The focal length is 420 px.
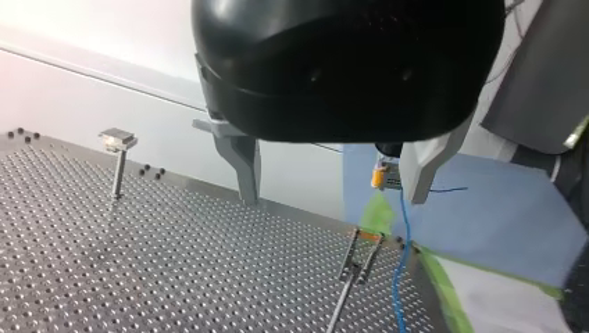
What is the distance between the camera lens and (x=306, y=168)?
133.0cm

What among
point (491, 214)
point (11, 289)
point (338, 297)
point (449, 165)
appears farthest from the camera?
point (449, 165)

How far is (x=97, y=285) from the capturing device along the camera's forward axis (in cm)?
48.9

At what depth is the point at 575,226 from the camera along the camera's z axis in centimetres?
112.2

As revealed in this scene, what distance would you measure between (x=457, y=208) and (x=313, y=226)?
489 mm

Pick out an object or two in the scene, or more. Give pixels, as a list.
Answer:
- forked clip post (357, 258)

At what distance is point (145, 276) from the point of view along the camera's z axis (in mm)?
528

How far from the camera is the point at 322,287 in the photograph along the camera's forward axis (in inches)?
24.63

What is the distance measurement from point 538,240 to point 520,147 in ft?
1.724

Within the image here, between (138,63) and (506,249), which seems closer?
(506,249)

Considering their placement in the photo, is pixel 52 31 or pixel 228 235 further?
pixel 52 31

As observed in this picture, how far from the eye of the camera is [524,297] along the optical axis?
82.1cm

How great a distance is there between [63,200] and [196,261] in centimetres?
22.7

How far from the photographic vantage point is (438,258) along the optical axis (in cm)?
86.2

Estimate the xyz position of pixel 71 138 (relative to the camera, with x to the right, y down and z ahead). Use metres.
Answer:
(-0.682, -0.125, 1.270)

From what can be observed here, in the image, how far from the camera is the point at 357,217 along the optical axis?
100.7 cm

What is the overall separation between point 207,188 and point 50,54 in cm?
77.4

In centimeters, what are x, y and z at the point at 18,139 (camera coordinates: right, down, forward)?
(-50.8, -7.3, 76.7)
